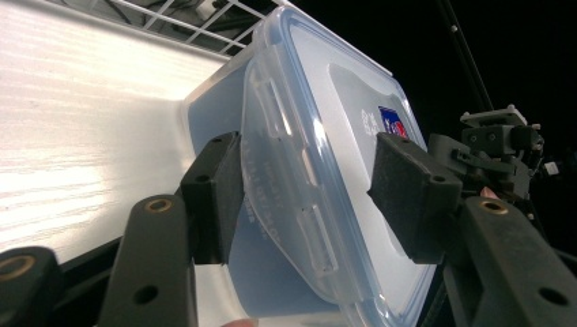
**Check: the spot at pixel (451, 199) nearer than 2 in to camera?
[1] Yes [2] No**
[2]

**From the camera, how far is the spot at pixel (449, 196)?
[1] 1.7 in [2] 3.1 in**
[2]

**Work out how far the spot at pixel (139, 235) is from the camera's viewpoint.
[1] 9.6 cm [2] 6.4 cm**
[2]

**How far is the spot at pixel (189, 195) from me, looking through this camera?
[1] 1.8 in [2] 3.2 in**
[2]

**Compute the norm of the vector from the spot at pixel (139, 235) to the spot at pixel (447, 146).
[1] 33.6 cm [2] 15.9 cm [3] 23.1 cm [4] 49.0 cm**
[3]

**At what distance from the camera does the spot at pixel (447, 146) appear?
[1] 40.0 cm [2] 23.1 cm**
[2]

